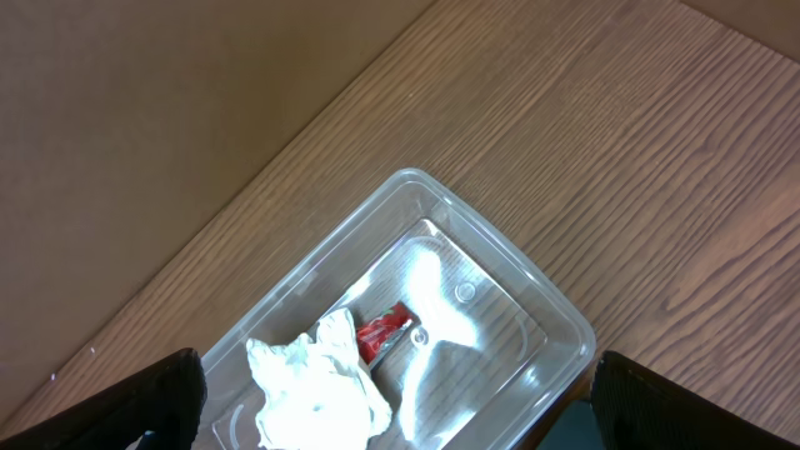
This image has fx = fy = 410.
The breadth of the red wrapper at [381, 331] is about 2.8 centimetres.
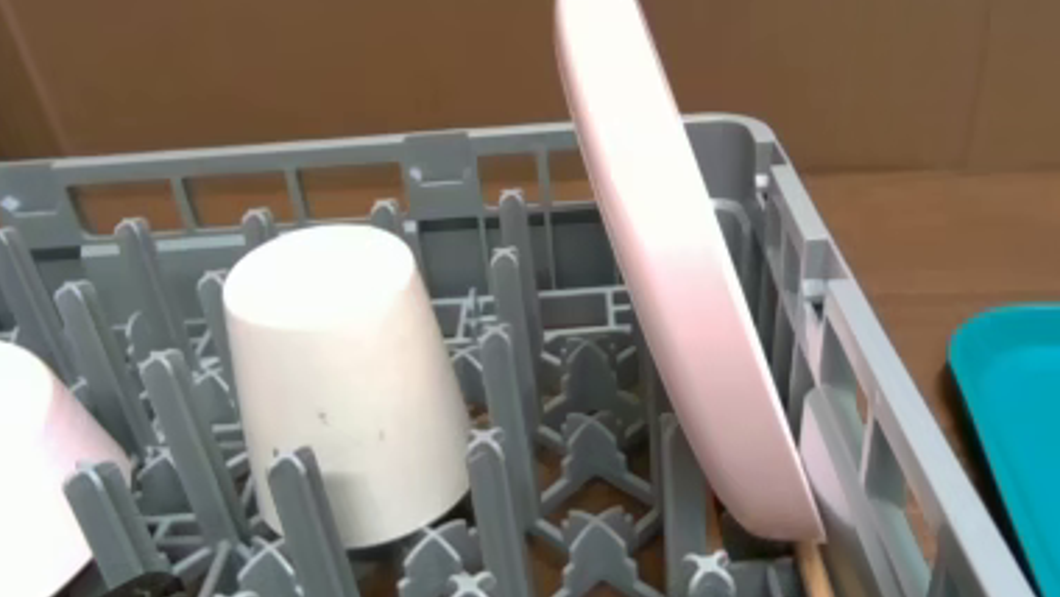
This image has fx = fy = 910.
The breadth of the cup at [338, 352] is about 6.3 centimetres.
